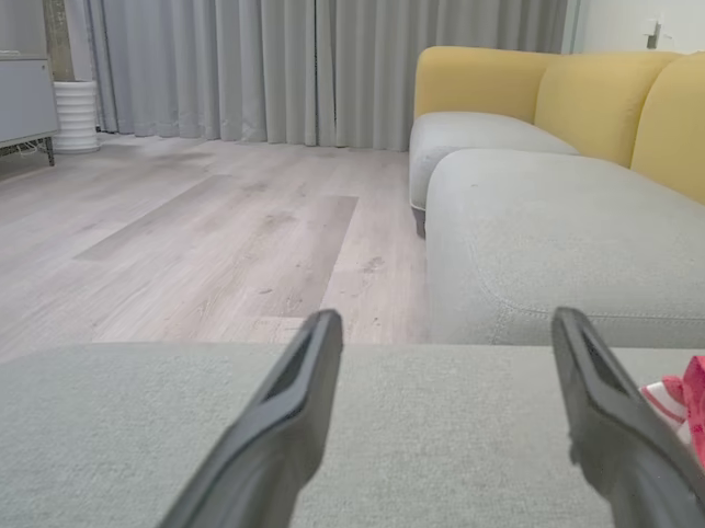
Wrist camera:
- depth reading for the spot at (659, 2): 1.97 m
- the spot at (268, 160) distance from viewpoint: 3.07 m
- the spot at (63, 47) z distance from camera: 2.98 m
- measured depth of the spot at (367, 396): 0.35 m
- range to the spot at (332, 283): 1.48 m
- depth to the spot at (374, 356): 0.41 m
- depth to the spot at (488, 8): 3.28 m
